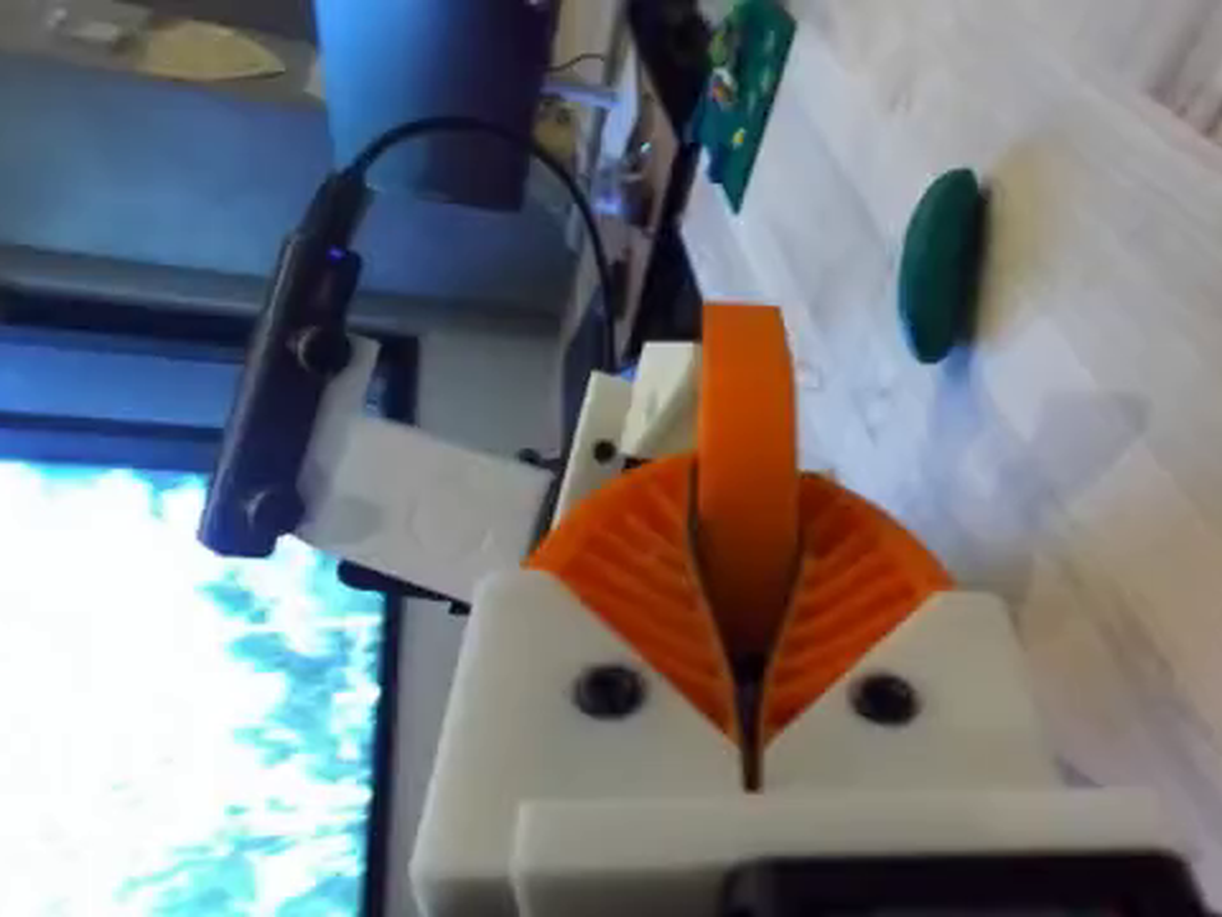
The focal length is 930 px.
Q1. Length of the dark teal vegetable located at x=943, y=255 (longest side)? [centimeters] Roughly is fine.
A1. Around 9 centimeters, longest side.

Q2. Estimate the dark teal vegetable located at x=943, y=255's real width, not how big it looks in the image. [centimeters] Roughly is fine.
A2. 4 centimeters

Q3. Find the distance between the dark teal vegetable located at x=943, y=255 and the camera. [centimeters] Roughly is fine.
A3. It's 44 centimeters away.

